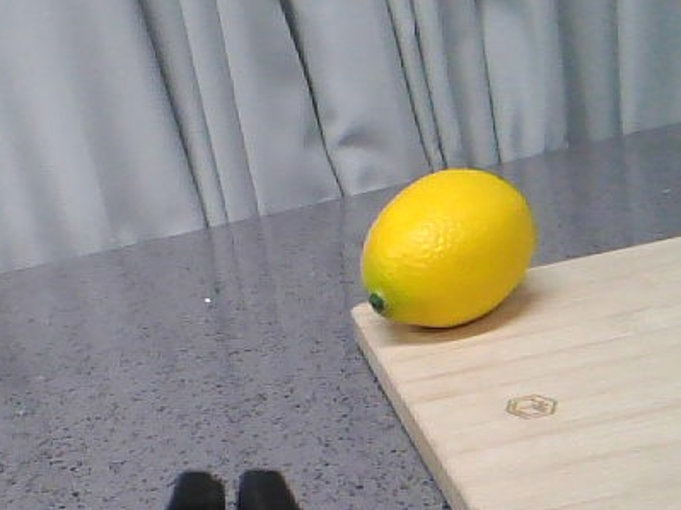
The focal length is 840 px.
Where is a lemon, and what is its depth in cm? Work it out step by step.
Position in the image: (448, 248)
Edges: (364, 248), (533, 248)
Size in the image = 533 - 364 = 169 px
Real size ~ 7.4 cm
Depth = focal length * real size / size in the image = 840 * 7.4 / 169 = 36.8 cm
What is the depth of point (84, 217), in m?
0.74
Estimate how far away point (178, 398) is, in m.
0.42
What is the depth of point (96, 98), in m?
0.70
